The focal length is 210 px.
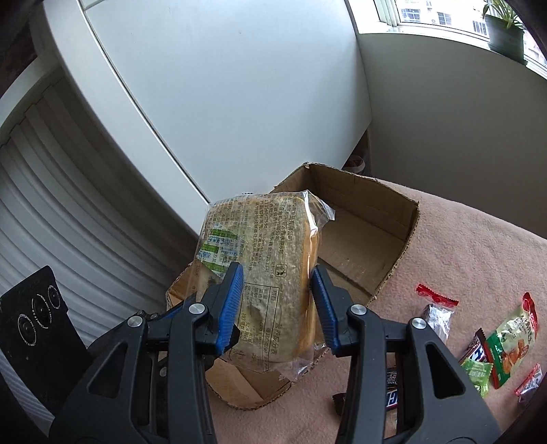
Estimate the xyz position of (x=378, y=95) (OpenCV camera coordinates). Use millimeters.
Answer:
(340, -394, 546)

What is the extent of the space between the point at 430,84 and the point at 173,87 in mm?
651

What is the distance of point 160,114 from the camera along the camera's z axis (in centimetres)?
17.9

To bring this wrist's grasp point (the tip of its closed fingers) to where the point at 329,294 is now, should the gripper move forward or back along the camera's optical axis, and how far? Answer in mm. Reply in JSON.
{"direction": "back", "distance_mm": 41}

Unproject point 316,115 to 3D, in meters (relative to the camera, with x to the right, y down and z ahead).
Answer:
(0.085, -0.203, 0.387)

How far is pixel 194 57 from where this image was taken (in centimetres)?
17.9

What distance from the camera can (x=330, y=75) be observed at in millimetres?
384

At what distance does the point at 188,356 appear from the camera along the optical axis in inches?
1.98

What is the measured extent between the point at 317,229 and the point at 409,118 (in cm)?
66.8

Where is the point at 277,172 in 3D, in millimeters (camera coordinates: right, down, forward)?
(6, -72, 350)

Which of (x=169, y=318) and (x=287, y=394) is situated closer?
(x=169, y=318)

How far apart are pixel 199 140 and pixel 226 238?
14.8cm

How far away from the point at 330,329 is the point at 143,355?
0.235 feet

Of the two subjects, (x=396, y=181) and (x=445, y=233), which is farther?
(x=396, y=181)

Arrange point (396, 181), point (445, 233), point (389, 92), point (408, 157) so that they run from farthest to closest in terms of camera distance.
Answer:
point (396, 181) > point (408, 157) > point (389, 92) > point (445, 233)

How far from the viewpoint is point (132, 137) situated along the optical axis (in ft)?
0.526

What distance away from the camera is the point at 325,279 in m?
0.101

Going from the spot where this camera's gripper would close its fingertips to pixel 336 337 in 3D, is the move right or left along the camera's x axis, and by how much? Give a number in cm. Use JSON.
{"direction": "right", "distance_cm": 2.2}

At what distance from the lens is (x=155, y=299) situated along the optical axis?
1.220ft

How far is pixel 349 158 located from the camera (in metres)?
0.713

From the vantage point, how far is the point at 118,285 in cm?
30.3

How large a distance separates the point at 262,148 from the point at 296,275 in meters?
0.243

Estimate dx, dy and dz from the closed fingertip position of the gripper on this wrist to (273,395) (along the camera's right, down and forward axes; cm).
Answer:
(-0.2, 14.9, 2.9)

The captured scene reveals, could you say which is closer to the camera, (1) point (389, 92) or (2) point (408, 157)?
(1) point (389, 92)

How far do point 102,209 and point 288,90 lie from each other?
365 millimetres

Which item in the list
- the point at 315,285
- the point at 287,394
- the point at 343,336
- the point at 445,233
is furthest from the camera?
the point at 445,233

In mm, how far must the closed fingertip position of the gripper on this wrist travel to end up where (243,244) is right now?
27
